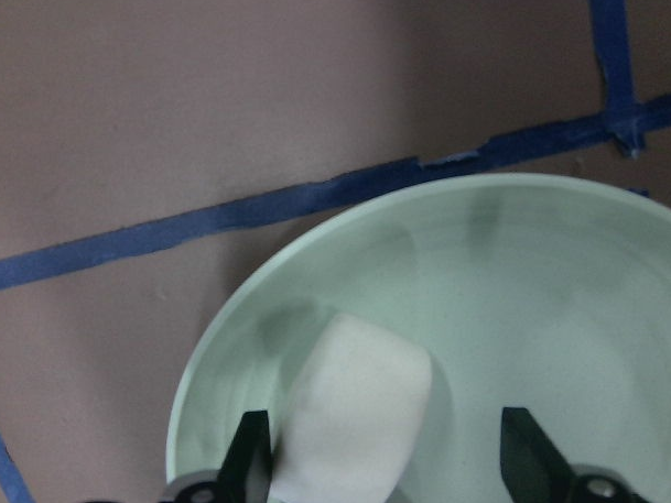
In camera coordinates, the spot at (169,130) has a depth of 16.8 cm.
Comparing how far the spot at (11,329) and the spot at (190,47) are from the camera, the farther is the spot at (11,329).
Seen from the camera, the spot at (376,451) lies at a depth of 17.1 cm.
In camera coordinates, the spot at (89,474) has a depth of 21.2 cm.
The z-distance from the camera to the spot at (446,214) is 16.8 cm.
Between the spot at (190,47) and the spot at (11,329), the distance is 12.3 cm.
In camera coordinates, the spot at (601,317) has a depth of 17.9 cm.
